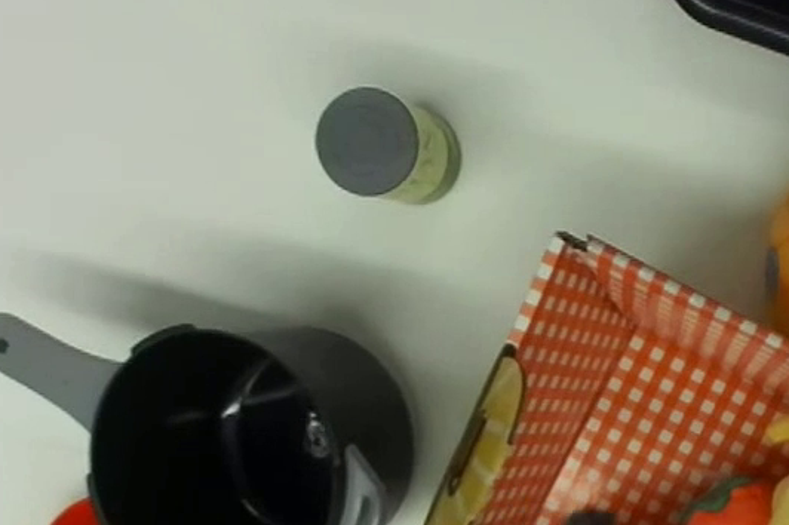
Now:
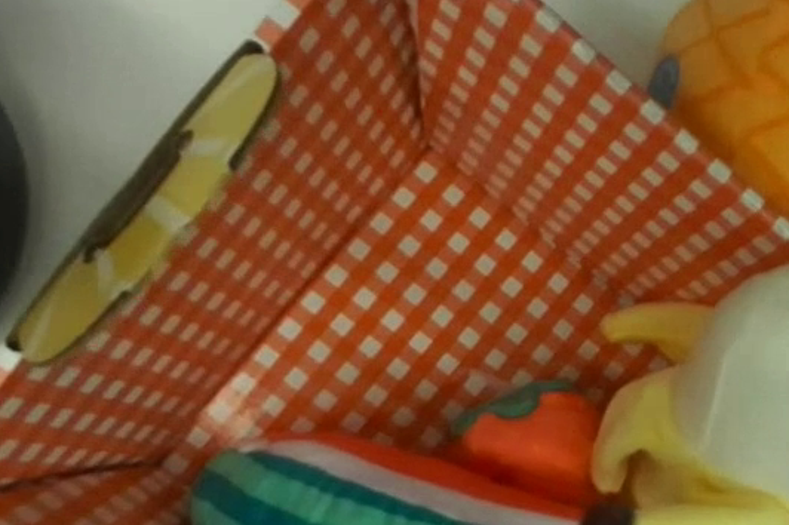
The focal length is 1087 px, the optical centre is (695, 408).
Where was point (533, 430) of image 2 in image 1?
[727, 518]
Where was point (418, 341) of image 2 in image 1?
[654, 456]
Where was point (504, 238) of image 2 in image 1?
[696, 374]
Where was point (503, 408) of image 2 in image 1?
[708, 505]
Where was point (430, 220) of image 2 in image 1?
[645, 374]
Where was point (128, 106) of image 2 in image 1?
[452, 340]
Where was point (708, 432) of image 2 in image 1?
out of view
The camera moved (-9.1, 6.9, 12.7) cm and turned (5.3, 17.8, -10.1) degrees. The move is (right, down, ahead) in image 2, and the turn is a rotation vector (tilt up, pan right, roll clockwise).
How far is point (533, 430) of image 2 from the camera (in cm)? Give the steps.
Match in image 1: (727, 518)
Lens distortion: small
Corrected for the turn = (727, 518) rotated by (-5.3, -17.8, 10.1) degrees = (350, 601)
Shift in x = 350 − 533 = -183 px
Pixels from centre = 350 − 695 = -345 px
Depth = (focal length × move right − pixels from centre × move ahead) / shift = (1087 × (-9.1) − (-345) × 12.7) / (-183) = (-9891.7 − (-4381.5)) / (-183) = -5510.2 / (-183) = 30.1 cm
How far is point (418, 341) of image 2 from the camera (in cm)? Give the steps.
Match in image 1: (654, 456)
Lens distortion: small
Corrected for the turn = (654, 456) rotated by (-5.3, -17.8, 10.1) degrees = (282, 524)
Shift in y = 524 − 341 = 183 px
Pixels from centre = 524 − 408 = 116 px
Depth = (focal length × move down − pixels from centre × move ahead) / shift = (1087 × 6.9 − 116 × 12.7) / 183 = (7500.3 − 1473.2) / 183 = 6027.1 / 183 = 32.9 cm
